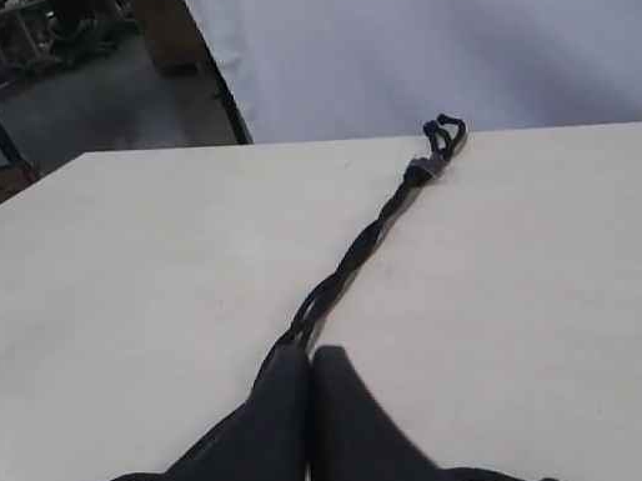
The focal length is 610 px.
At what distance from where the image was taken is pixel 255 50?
117.7 cm

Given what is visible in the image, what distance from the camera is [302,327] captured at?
0.49 m

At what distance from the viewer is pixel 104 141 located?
3.83m

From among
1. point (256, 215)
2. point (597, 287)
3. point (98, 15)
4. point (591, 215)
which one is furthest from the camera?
point (98, 15)

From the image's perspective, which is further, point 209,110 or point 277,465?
point 209,110

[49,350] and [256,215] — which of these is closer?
[49,350]

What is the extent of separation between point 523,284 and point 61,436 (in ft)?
1.19

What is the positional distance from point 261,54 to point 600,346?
0.93 m

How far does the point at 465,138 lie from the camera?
0.72 metres

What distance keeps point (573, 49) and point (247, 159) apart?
1.564 ft

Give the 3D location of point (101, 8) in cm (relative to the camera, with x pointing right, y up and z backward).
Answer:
(-199.7, 211.7, -555.0)

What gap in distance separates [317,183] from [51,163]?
3457 mm

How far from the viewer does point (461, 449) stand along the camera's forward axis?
35.7 cm

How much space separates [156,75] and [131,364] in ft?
15.97

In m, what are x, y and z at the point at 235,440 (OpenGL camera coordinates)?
(-0.011, -0.026, -0.081)

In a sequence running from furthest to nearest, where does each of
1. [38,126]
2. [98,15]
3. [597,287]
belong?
[98,15], [38,126], [597,287]

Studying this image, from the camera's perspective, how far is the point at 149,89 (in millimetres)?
4730

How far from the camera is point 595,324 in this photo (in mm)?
414

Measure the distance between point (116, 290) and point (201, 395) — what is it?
22.4 cm

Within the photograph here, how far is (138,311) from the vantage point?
1.909 feet

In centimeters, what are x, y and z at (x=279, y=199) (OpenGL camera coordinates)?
(-4.9, 4.8, -71.4)

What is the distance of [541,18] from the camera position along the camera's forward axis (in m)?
0.87
